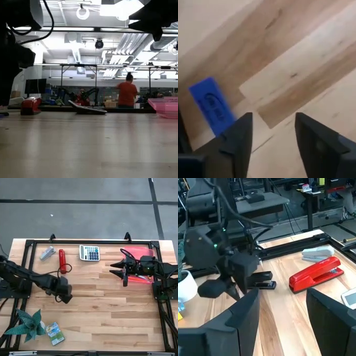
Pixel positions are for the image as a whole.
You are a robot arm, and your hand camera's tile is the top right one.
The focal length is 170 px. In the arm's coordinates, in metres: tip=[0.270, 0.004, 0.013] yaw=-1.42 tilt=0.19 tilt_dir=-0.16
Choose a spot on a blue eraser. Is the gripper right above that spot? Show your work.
Blue eraser: pixel (212, 104)
Spot straight below the gripper: (271, 108)
Offset right in the picture ≈ -0.047 m
Offset up in the picture ≈ 0.004 m
Picture right, in the arm's axes = (cos(yaw), sin(yaw)) = (cos(-1.42), sin(-1.42)) = (0.150, -0.989)
Picture up, in the arm's axes = (-sin(yaw), cos(yaw)) = (0.989, 0.150)
Move = offset right × picture right + offset up × picture up = -0.047 × (0.150, -0.989) + 0.004 × (0.989, 0.150) = (-0.003, 0.047) m
New position = tip + move = (0.270, 0.004) + (-0.003, 0.047) = (0.267, 0.051) m
Distance to move = √((-0.003)² + 0.047²) = 0.047 m
Lined up (within 0.02 m)? 0.047 ≥ 0.02, so no
